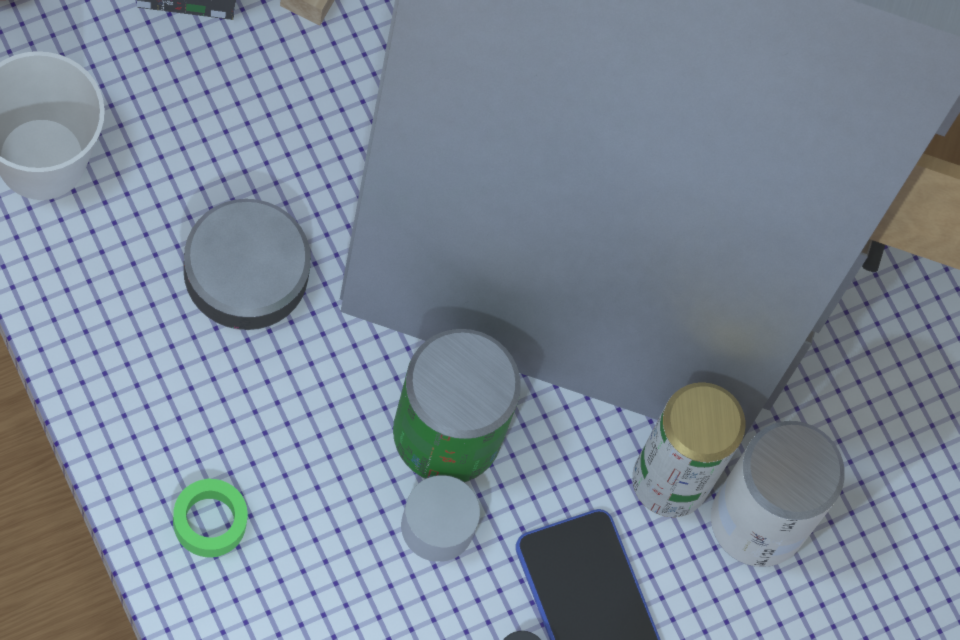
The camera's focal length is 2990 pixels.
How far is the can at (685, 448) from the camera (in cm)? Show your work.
Real size ≈ 5.2 cm
Opposite edges: (653, 428), (722, 471)
Size in pixels = √((722 - 653)² + (471 - 428)²) = 81 px
Distance = focal length × real size / size in pixels = 2990 × 5.2 / 81 = 192.0 cm
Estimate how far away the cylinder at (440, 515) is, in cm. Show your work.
Real size ≈ 5.7 cm
Opposite edges: (426, 559), (453, 477)
Size in pixels = √((453 - 426)² + (559 - 477)²) = 86 px
Distance = focal length × real size / size in pixels = 2990 × 5.7 / 86 = 198.2 cm
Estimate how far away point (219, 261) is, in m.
2.001
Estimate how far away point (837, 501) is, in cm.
202.7
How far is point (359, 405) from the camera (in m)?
2.014
